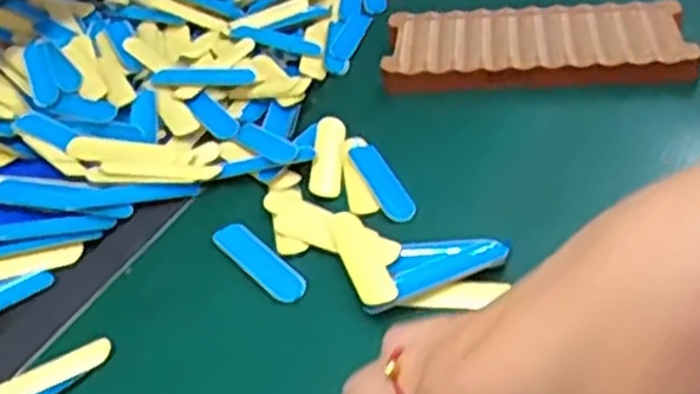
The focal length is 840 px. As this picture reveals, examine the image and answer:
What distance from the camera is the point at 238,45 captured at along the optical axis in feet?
1.695

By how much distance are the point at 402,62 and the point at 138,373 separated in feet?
0.754

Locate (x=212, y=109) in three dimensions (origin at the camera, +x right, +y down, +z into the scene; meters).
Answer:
(-0.076, -0.048, 0.470)

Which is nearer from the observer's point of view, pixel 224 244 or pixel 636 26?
pixel 224 244

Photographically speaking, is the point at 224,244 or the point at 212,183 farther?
the point at 212,183

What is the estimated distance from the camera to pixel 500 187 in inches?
19.75

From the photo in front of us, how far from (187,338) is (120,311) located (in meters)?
0.033

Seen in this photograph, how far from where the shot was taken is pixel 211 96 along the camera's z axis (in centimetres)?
48.5

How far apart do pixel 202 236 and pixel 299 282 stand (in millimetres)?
63

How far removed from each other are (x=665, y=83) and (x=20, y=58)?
387 mm

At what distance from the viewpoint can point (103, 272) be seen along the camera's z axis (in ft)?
1.279

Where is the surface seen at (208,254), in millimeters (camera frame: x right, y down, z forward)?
(-63, 26, 383)

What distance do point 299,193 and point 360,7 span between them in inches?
8.21

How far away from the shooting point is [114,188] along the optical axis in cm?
42.6

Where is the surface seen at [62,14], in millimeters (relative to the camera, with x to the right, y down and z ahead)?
(-192, -122, 578)

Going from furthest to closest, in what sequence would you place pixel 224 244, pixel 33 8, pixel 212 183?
1. pixel 33 8
2. pixel 212 183
3. pixel 224 244

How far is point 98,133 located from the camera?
46.2cm

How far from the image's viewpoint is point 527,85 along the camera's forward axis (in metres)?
0.462

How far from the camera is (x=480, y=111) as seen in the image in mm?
480

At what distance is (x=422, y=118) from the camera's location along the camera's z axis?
1.599 ft

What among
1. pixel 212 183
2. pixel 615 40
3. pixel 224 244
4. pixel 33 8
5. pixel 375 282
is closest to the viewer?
pixel 375 282

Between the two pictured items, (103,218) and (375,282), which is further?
(103,218)

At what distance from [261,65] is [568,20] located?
184 millimetres
